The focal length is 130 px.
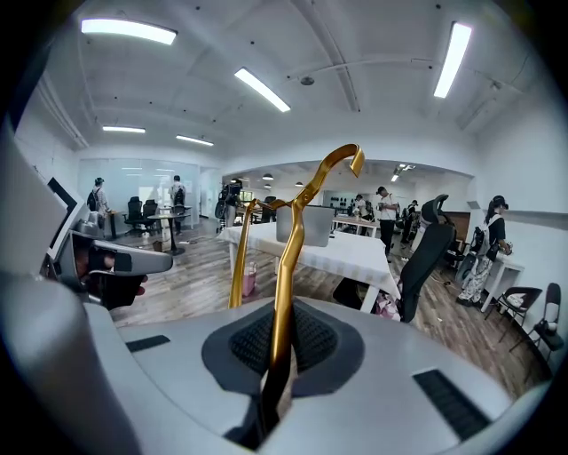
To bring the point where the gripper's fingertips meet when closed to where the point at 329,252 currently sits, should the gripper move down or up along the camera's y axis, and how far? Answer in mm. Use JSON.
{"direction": "down", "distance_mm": 93}

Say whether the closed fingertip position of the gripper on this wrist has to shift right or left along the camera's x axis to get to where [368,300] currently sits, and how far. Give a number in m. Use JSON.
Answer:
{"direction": "right", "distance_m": 0.486}

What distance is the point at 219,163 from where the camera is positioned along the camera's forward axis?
6.18 m

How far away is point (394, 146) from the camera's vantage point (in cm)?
248.9

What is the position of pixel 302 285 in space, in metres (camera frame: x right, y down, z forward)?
(0.264, 0.820, 1.871)

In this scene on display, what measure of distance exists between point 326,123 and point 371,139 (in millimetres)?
1420

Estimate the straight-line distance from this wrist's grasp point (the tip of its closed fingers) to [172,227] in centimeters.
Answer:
343.9

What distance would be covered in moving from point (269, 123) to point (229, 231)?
5.07 m

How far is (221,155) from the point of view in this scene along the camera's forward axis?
238.53 inches

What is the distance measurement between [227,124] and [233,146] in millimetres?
1223

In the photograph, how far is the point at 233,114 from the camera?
387.8cm

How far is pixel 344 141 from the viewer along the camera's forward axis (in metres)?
3.19

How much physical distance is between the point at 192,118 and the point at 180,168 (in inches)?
86.30

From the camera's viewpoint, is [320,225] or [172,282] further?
[172,282]

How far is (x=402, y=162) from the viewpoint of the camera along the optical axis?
2.50m

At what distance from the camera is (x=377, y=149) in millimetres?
2763

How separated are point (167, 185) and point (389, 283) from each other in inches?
279.66

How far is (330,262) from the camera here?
0.72 metres

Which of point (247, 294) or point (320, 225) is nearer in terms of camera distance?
point (320, 225)

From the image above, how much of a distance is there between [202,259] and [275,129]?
4.86 m

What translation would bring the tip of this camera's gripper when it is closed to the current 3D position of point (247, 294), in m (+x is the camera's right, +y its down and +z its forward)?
(-0.466, 0.776, 1.479)

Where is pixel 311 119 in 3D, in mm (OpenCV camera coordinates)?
(873, -3468, 3476)

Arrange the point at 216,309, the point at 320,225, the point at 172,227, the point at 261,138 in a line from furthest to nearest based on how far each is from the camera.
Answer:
the point at 261,138 > the point at 172,227 > the point at 216,309 > the point at 320,225

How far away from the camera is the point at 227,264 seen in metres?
2.42

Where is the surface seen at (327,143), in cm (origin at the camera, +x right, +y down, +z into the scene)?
(127.2, -256.1, 348.0)

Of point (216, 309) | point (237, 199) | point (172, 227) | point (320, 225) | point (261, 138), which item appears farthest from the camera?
point (261, 138)

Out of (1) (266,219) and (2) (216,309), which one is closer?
(2) (216,309)
